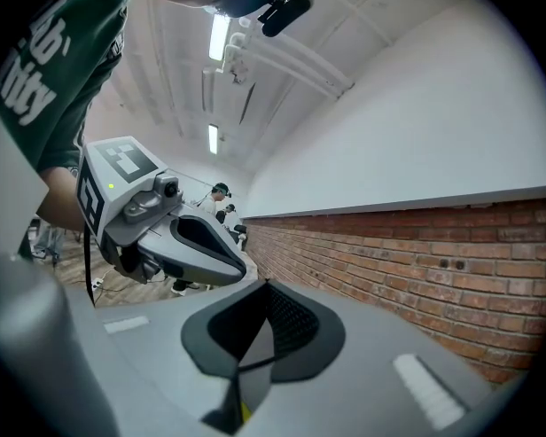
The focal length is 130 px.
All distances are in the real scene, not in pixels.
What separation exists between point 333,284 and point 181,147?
5.318 m

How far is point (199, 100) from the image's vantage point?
213.3 centimetres

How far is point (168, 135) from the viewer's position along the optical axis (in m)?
3.399

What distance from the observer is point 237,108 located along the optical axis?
183.5 cm

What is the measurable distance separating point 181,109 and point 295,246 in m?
4.159

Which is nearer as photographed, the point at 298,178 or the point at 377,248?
the point at 377,248

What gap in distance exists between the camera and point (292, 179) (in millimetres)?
1610

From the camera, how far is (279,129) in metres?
2.398

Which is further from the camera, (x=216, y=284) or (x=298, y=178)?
(x=298, y=178)

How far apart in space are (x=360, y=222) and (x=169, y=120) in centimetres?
511.9

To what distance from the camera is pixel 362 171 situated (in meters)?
0.709

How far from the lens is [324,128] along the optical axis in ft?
4.138

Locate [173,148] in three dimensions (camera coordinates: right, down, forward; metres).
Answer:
(-3.327, -2.331, 3.553)

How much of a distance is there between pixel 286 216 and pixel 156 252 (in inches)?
64.42

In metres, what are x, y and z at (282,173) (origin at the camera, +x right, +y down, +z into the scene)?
(0.146, -0.703, 2.027)

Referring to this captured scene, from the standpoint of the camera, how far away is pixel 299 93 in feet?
5.014

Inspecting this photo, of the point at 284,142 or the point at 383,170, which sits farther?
the point at 284,142
